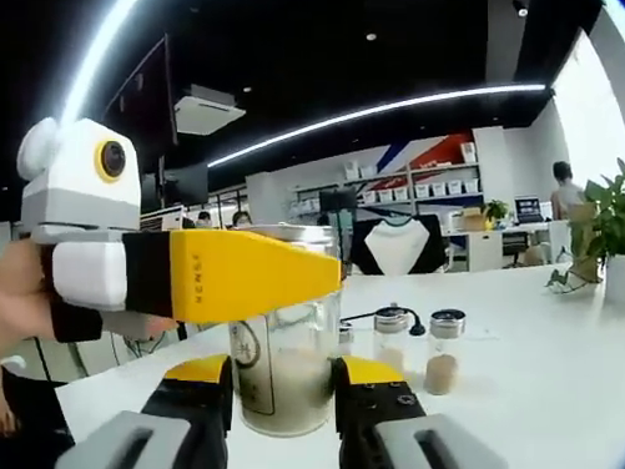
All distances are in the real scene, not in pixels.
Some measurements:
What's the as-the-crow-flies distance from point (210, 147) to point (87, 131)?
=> 16.7 feet
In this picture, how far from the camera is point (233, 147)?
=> 15.6 feet
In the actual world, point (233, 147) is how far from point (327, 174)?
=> 6.8 feet
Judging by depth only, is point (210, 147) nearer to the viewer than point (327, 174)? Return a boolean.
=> true
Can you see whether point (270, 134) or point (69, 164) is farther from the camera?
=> point (270, 134)
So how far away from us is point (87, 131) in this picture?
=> 0.3 feet
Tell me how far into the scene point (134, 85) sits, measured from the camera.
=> 1.9 feet
